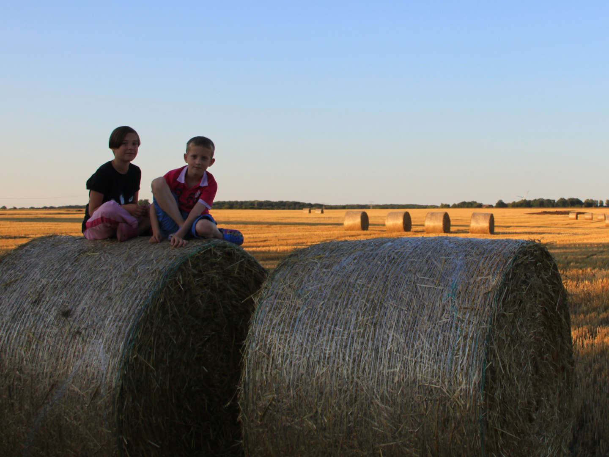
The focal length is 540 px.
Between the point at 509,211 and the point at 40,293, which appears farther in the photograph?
the point at 509,211

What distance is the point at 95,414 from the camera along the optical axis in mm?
2994

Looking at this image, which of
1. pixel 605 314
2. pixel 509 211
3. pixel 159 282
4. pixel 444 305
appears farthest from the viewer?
pixel 509 211

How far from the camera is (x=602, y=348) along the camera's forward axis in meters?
5.30

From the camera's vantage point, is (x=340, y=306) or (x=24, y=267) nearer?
(x=340, y=306)

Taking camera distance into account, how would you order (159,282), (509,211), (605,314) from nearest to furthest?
1. (159,282)
2. (605,314)
3. (509,211)

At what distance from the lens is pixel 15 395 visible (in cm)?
327

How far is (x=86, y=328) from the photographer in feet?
10.6

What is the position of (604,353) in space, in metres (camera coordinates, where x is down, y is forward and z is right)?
(1.20, 5.19, 2.87)

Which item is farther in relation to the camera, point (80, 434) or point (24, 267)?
point (24, 267)

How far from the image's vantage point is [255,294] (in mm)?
3471

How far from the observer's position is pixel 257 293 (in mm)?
3320

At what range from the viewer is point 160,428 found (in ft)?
11.2

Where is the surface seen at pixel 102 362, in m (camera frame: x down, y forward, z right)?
(0.75, 3.06, -1.14)

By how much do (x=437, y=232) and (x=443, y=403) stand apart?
816 inches

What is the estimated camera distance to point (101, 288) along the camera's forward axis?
339cm

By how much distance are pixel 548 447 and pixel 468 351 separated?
1411mm

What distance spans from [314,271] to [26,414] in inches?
74.8

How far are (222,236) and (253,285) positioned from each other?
1.42ft

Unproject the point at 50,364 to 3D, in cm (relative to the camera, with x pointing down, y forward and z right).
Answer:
(80, 321, -150)

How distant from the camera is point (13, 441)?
10.7 feet

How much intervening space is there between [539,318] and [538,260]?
0.39m

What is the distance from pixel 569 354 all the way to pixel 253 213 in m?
44.5
